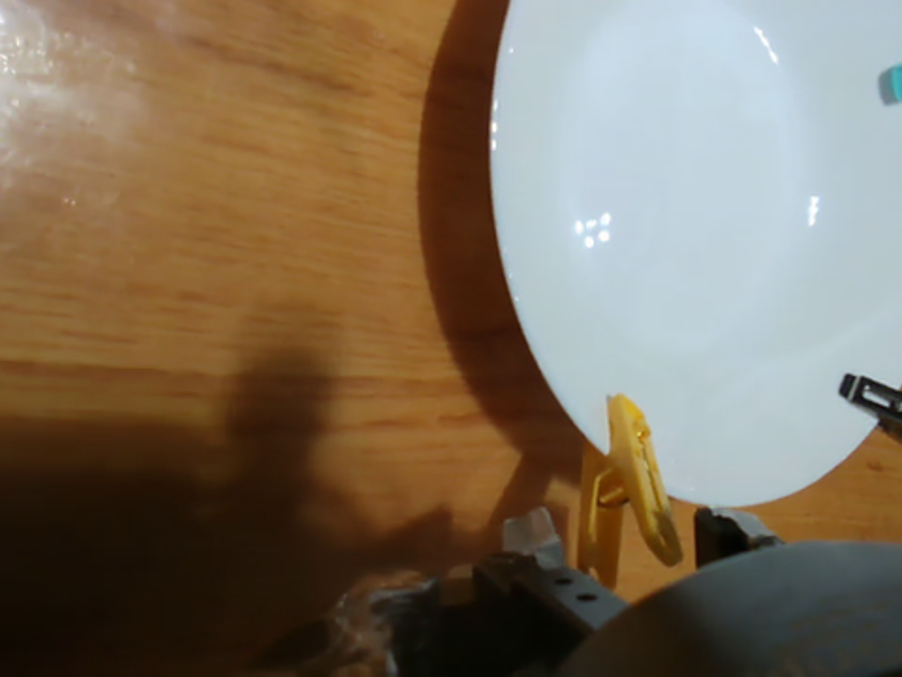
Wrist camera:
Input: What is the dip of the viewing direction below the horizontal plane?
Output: 58°
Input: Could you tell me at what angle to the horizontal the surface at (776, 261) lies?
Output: 16°
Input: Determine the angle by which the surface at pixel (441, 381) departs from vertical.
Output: 90°
